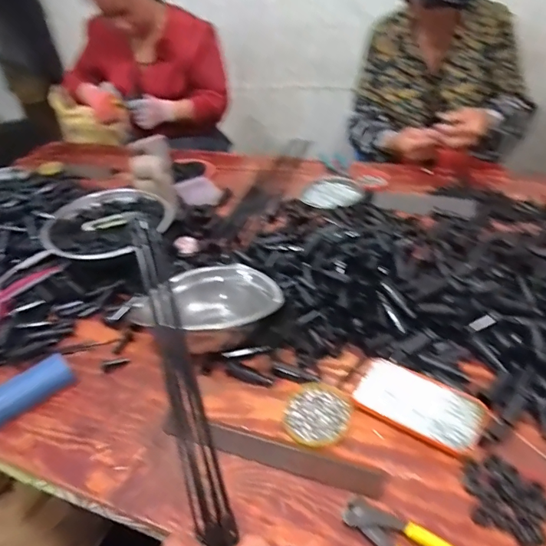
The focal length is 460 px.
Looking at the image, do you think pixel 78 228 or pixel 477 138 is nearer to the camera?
pixel 78 228

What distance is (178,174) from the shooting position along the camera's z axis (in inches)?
45.81

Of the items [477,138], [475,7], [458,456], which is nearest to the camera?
[458,456]

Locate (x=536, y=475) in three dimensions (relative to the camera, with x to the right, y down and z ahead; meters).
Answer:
(0.278, 0.213, 0.481)

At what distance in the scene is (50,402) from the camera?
619mm

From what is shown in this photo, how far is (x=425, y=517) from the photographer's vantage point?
459 millimetres

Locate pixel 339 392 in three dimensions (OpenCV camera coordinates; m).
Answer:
(0.085, 0.153, 0.584)

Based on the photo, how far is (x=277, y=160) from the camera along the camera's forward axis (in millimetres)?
1186

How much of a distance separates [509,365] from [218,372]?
382mm

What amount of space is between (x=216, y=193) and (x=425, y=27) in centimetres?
69.5

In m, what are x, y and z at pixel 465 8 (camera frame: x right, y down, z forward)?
(0.493, -0.675, 1.166)

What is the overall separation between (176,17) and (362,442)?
4.223ft

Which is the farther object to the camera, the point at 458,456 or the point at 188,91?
the point at 188,91

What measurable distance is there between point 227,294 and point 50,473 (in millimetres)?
332

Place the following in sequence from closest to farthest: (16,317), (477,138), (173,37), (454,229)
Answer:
(16,317)
(454,229)
(477,138)
(173,37)

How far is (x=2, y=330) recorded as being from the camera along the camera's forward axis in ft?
2.322

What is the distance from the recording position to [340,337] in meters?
0.664

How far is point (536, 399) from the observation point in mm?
529

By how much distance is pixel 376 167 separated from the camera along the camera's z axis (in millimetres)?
1131

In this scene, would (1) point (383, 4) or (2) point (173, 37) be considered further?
(1) point (383, 4)

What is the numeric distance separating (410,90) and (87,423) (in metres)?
1.151

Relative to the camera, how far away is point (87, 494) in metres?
0.519

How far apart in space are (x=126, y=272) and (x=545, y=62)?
160.3 centimetres
